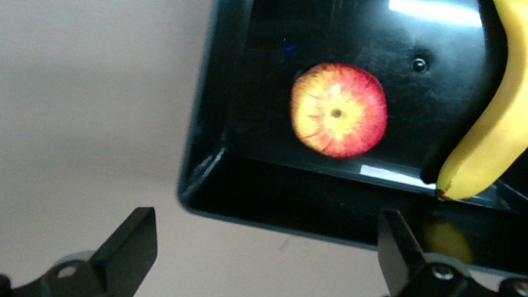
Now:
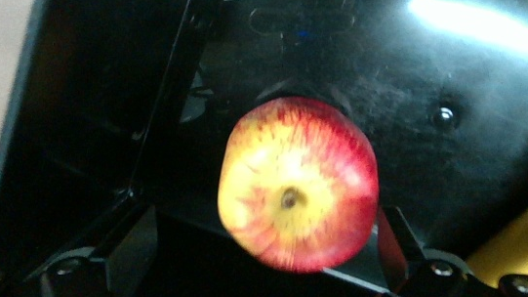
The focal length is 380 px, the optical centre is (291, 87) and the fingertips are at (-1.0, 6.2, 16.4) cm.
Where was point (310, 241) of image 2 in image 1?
[353, 135]
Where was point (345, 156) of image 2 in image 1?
[364, 82]
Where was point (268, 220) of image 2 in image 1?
[327, 126]
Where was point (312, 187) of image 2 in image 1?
[349, 103]
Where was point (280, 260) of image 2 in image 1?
[337, 149]
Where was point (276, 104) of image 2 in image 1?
[317, 65]
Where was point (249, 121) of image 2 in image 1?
[304, 76]
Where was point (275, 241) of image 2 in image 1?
[333, 138]
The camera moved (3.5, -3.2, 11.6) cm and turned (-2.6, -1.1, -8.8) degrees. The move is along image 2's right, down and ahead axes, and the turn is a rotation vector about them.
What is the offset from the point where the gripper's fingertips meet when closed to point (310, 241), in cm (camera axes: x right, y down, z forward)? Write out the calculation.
Match in image 1: (353, 135)
Lens distortion: small
With the camera's turn undone = (353, 135) rotated by (2.6, 1.1, 8.8) degrees = (353, 127)
Shift in y = 127 - 241 = -114 px
Pixels from centre = 127 - 87 = 40 px
Depth = (focal length * move down - pixels from centre * move ahead) / shift = (380 * (-3.2) - 40 * 11.6) / (-114) = (-1216 - 464) / (-114) = -1680 / (-114) = 14.7 cm
Right of the camera = (x - centre x) * depth / focal length = (310 - 291) * 14.7 / 380 = 0.7 cm
Down from the camera = (y - centre y) * depth / focal length = (241 - 87) * 14.7 / 380 = 6.0 cm
Offset = (right, down, depth) - fingertips = (0.7, 6.0, 14.7) - (-1.0, 6.2, 16.4) = (1.7, -0.2, -1.7) cm
Between the fingers? yes
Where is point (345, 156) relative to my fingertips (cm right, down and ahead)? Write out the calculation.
Match in image 1: (364, 82)
Lens distortion: small
With the camera's turn undone = (364, 82) rotated by (2.6, 1.1, 8.8) degrees = (373, 77)
Shift in y = 77 - 156 = -79 px
Pixels from centre = 77 - 87 = -10 px
Depth = (focal length * move down - pixels from centre * move ahead) / shift = (380 * (-3.2) - (-10) * 11.6) / (-79) = (-1216 - (-116)) / (-79) = -1100 / (-79) = 13.9 cm
Right of the camera = (x - centre x) * depth / focal length = (345 - 291) * 13.9 / 380 = 2.0 cm
Down from the camera = (y - centre y) * depth / focal length = (156 - 87) * 13.9 / 380 = 2.5 cm
Offset = (right, down, depth) - fingertips = (2.0, 2.5, 13.9) - (-1.0, 6.2, 16.4) = (3.0, -3.7, -2.5) cm
Between the fingers? no
